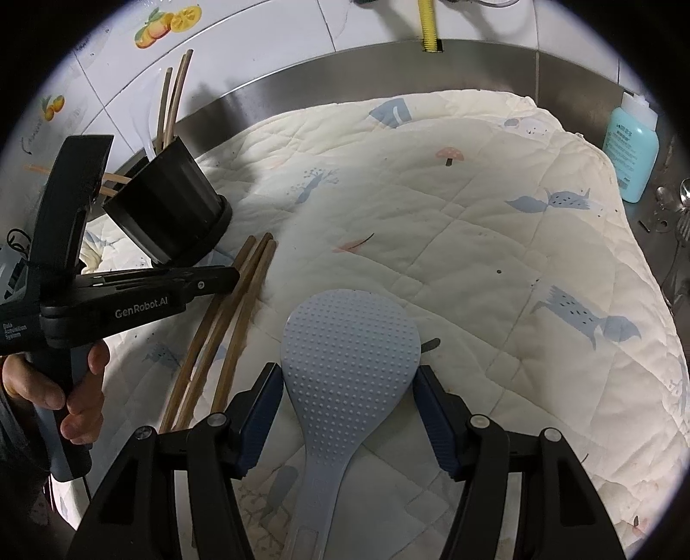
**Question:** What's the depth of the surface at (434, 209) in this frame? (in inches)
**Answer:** 7.2 inches

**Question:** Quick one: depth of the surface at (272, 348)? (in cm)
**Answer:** 15.7 centimeters

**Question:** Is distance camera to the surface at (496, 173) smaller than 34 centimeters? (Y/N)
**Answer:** Y

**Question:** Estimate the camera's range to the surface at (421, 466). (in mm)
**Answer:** 102 millimeters

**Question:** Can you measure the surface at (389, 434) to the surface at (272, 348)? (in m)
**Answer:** 0.086 meters

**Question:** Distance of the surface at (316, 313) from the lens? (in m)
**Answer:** 0.129 meters

